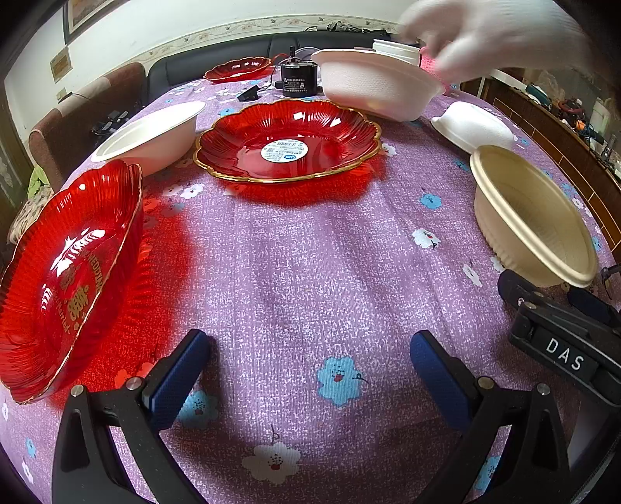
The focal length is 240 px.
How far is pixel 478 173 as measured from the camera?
12.2cm

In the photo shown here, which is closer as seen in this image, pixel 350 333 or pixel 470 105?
pixel 350 333

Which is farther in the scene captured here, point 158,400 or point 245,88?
point 245,88

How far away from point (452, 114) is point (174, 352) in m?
0.349

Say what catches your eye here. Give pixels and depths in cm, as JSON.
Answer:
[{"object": "round bench", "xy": [310, 252], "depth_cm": 14.1}]

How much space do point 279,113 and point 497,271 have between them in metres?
0.256

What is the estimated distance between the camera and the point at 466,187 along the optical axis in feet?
0.602

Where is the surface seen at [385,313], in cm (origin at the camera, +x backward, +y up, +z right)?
(-11.9, -2.7, 3.9)

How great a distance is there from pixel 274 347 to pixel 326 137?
200 mm

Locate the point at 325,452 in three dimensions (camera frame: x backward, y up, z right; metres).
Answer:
(-0.080, -0.084, 0.007)

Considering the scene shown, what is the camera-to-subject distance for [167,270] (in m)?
0.133

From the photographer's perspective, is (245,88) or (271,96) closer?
(271,96)

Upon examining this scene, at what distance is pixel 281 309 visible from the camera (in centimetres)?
12.1

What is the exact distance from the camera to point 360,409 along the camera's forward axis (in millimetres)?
92

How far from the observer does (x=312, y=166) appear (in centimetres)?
18.9

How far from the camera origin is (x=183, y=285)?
128mm

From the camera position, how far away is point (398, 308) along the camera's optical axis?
0.394 ft
